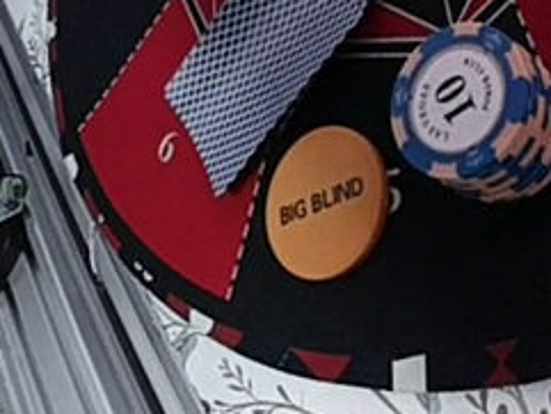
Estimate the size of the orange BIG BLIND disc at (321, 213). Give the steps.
Real size ≈ 4.9 cm
Edge pixels: (291, 275), (360, 136)
Apparent size = √((360 − 291)² + (275 − 136)²) = 155 px
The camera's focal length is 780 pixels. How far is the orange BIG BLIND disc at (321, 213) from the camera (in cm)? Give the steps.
Distance from the camera = focal length × real size / apparent size = 780 × 4.9 / 155 = 24.7 cm
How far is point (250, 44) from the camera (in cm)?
28.4
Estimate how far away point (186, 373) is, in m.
0.29
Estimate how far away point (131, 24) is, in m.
0.36
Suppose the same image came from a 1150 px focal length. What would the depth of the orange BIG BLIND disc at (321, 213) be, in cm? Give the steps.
Distance from the camera = focal length × real size / apparent size = 1150 × 4.9 / 155 = 36.4 cm
